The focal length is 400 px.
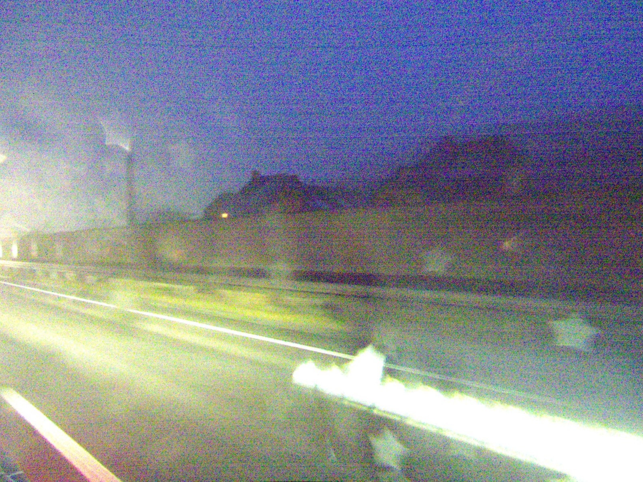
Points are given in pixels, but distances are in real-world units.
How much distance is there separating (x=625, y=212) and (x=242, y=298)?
25.1 ft

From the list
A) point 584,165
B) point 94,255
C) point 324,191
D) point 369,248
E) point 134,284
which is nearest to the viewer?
point 584,165

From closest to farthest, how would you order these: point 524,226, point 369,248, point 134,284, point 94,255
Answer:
1. point 524,226
2. point 369,248
3. point 134,284
4. point 94,255

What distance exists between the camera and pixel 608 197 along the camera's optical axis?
17.8ft

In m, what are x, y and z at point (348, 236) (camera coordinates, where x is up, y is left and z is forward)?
(0.09, -0.53, 7.96)

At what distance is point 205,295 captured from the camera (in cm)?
1013

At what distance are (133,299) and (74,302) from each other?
148 centimetres

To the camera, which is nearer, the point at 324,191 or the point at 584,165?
the point at 584,165

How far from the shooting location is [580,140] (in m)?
5.58

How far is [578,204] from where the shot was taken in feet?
18.5

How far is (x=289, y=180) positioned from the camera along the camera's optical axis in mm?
56989

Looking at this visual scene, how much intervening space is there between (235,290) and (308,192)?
62.9m

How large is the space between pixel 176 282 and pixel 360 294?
543 cm

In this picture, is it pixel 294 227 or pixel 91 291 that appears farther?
pixel 91 291

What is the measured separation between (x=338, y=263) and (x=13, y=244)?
24537 mm

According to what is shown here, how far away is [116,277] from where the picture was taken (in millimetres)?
12106

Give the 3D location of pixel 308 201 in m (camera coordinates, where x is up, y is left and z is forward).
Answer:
(6.13, 2.25, 64.65)

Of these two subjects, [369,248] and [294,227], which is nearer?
[369,248]

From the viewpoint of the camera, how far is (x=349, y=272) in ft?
26.3

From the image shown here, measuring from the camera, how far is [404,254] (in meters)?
7.24

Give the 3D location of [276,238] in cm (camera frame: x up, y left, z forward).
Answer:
(6, 104, 922)

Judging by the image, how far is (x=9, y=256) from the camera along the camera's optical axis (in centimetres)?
2453

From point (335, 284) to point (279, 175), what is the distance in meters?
52.1
